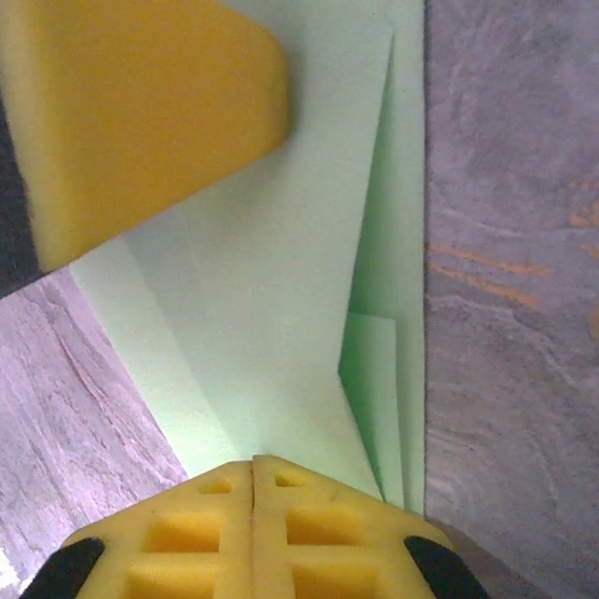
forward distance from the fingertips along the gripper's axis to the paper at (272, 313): 0.3 inches
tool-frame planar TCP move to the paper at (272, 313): right 0.1 inches, up 1.3 inches
